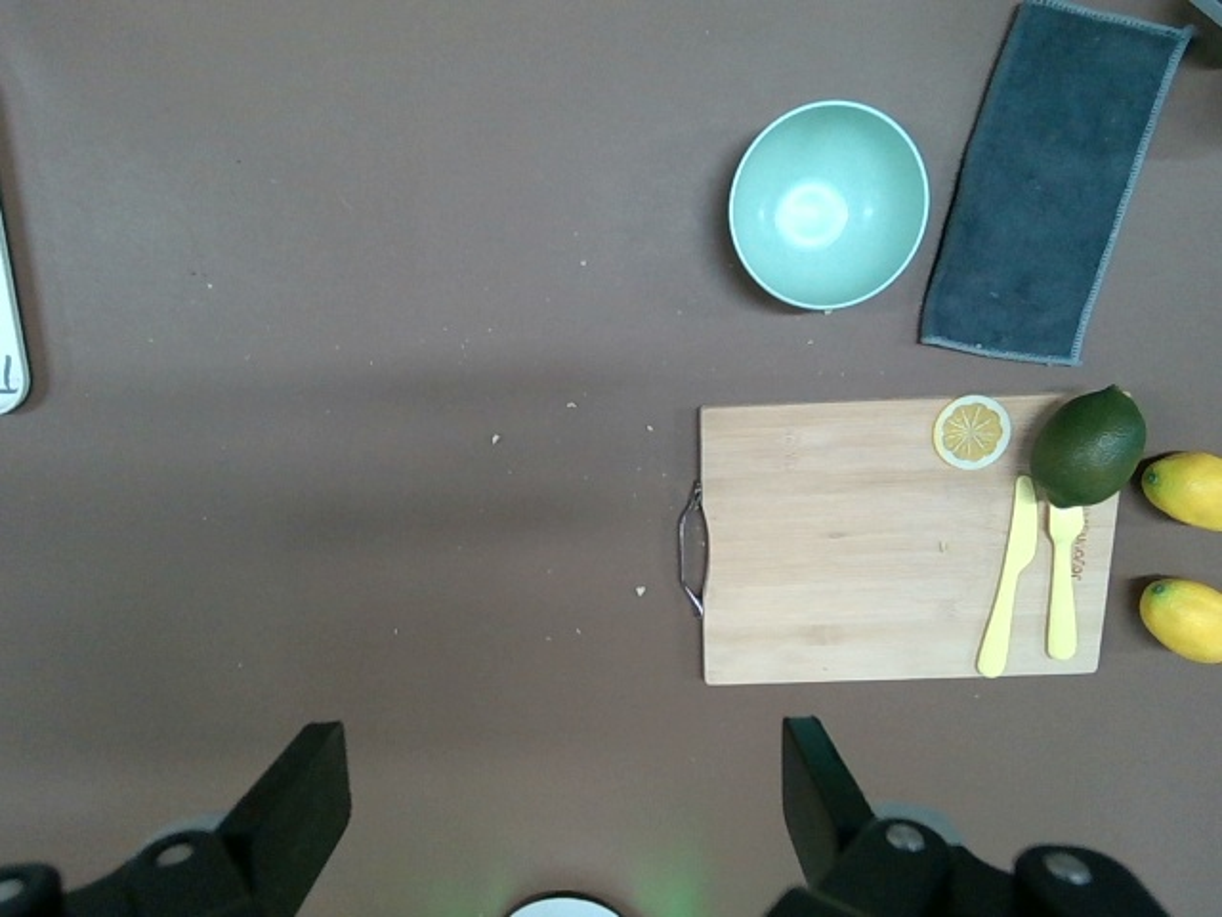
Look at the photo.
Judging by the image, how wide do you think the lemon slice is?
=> Looks like 5.8 cm.
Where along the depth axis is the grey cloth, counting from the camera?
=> I'd say 51.2 cm.
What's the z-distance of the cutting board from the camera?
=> That's 58.9 cm.
